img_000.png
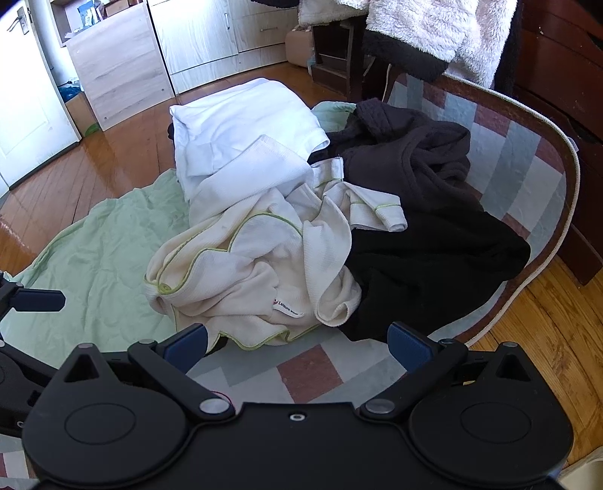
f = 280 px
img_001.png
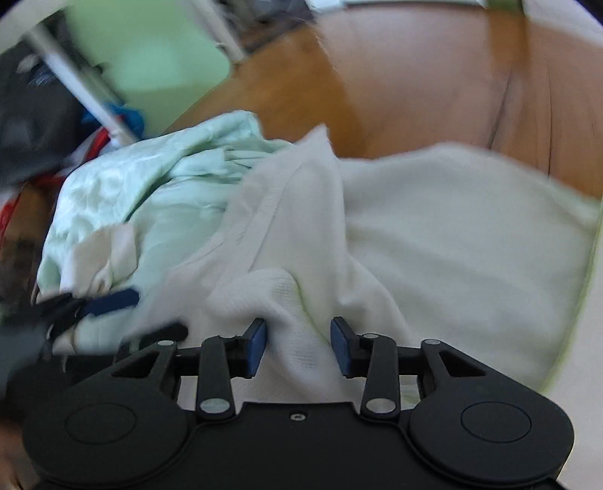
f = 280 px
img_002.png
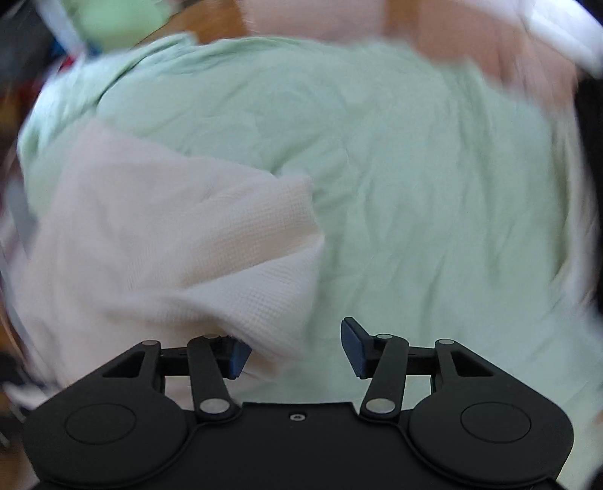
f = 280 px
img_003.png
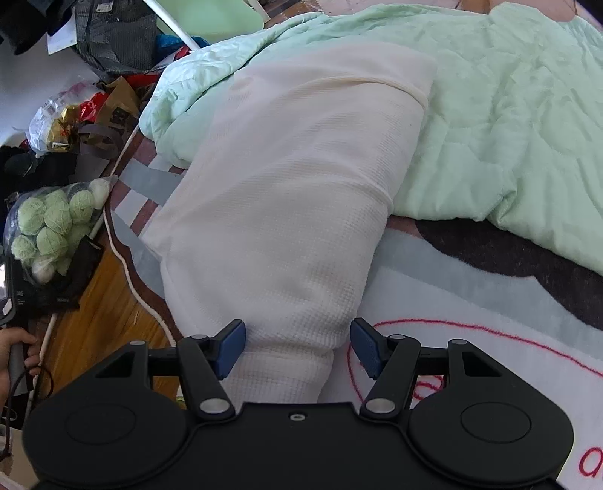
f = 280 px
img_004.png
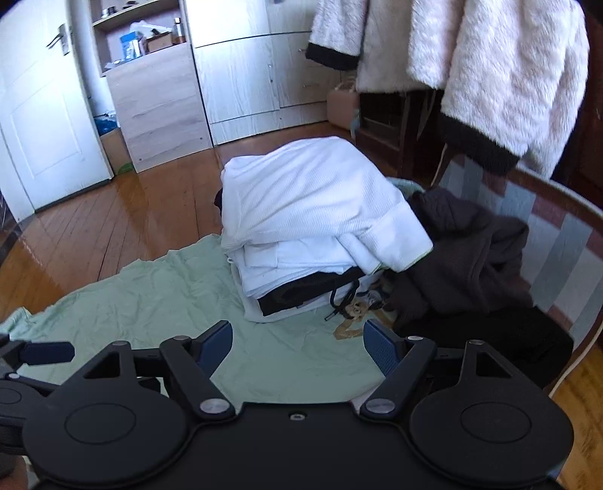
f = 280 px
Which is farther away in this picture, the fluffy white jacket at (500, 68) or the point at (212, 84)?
the point at (212, 84)

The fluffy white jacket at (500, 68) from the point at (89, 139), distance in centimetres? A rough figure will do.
173 cm

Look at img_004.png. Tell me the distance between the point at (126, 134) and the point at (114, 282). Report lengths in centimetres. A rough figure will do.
100 cm

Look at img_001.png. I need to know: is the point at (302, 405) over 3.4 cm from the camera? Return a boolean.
true

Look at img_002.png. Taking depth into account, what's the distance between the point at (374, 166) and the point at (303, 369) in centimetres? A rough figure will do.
19 cm

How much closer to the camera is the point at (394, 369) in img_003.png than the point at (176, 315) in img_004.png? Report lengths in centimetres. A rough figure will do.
44 cm

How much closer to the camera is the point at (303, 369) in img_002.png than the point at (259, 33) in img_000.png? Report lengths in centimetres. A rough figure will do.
99 cm

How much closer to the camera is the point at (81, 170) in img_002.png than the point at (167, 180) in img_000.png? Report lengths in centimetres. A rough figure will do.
34 cm

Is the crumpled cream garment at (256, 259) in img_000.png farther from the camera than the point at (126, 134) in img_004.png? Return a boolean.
false

